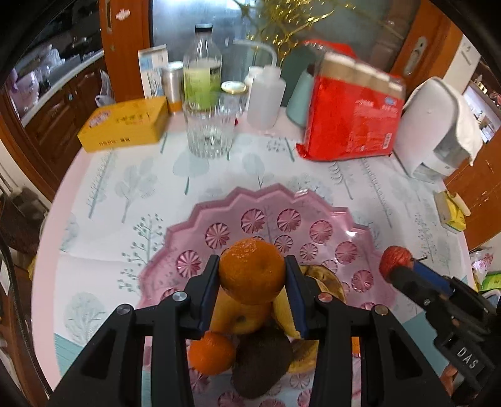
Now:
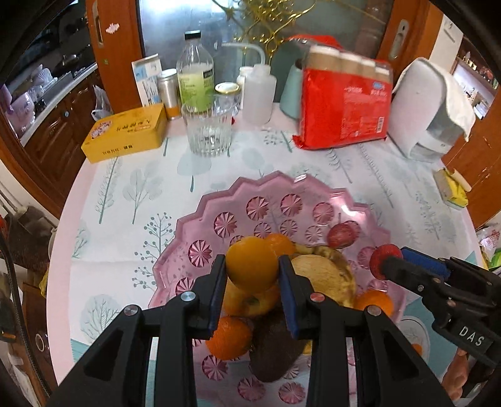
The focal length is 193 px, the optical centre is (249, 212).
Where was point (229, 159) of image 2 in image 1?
[228, 163]
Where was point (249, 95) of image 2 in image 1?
[256, 97]
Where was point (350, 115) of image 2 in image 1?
[358, 129]
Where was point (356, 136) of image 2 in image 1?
[361, 151]
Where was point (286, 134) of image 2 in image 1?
[290, 141]
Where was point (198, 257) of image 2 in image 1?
[186, 268]
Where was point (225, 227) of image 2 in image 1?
[217, 238]
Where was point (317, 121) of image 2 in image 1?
[323, 132]
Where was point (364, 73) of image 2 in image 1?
[377, 87]
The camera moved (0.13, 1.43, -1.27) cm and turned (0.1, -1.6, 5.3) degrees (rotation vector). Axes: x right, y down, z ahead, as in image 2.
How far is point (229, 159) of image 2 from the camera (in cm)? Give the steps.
Match in image 1: (228, 163)
Lens distortion: small
With the camera's turn undone = (228, 163) rotated by (-0.1, 1.6, -5.3) degrees = (229, 165)
Parallax in y = 165 - 159 = 6 px, too small to triangulate
Depth ~ 32.4 cm
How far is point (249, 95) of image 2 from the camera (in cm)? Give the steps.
Match in image 1: (256, 97)
Lens distortion: too large to triangulate
Depth ~ 32.7 cm
